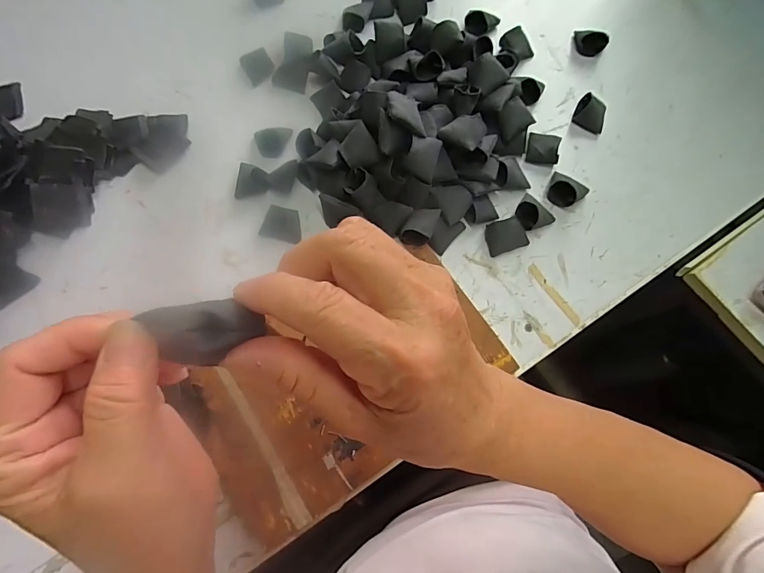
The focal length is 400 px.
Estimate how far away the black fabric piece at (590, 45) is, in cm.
50.3
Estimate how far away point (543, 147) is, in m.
0.445
